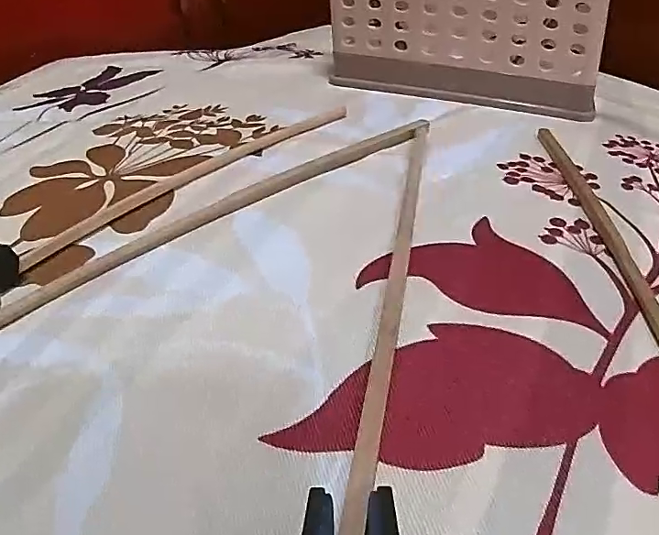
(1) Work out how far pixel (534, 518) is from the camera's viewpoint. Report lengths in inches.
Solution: It's 4.7 in away.
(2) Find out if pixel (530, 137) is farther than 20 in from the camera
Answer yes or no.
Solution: No
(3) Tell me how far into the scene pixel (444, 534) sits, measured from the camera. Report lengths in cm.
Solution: About 11.8 cm from the camera.
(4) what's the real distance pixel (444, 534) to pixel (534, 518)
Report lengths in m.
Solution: approx 0.023 m
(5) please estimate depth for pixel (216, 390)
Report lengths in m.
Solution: It's roughly 0.159 m from the lens.
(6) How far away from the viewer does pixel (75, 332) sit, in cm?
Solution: Depth: 18.6 cm.
